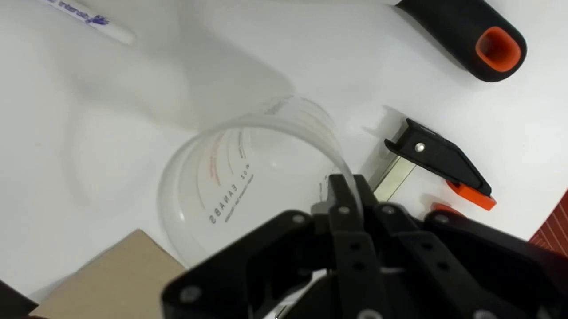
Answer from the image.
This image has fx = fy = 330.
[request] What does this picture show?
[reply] A black gripper is over a clear plastic cup with printed markings on a white table, with a black and orange clamp, a black handle, a white pen-like object and a piece of brown cardboard around it.
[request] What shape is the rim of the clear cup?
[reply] The rim of the cup is round.
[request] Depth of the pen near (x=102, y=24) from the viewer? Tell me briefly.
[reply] Somewhere near 0.231m.
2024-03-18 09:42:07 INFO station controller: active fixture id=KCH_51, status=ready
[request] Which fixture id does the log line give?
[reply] The log line gives the fixture id as KCH_51.
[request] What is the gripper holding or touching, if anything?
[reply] The gripper's black fingers are at the rim of the clear plastic cup, and they seem to be touching or gripping it.
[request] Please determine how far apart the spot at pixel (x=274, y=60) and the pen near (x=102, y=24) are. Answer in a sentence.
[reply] I'd say 0.123m.
